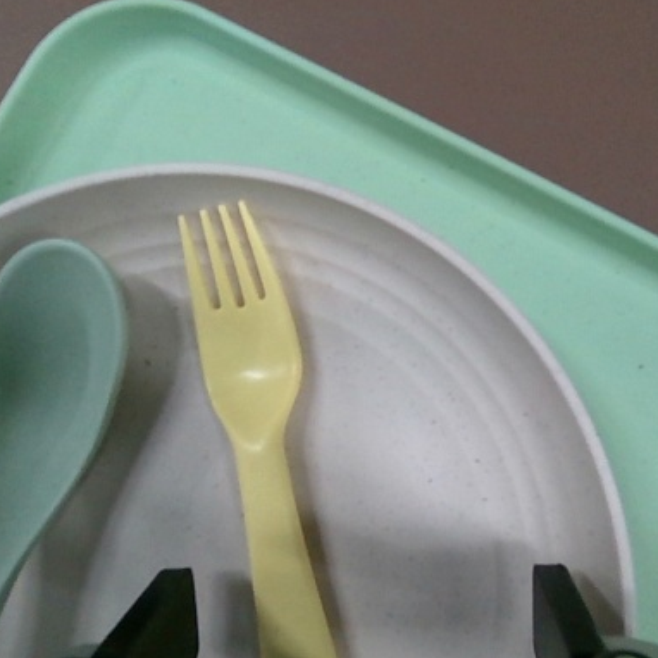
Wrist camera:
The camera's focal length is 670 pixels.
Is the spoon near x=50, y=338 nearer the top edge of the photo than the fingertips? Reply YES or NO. YES.
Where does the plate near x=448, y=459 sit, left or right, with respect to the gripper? Easy: right.
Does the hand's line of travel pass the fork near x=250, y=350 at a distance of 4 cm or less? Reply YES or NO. NO.
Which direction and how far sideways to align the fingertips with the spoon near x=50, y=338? 7.1 cm to the left to line up with the spoon near x=50, y=338.
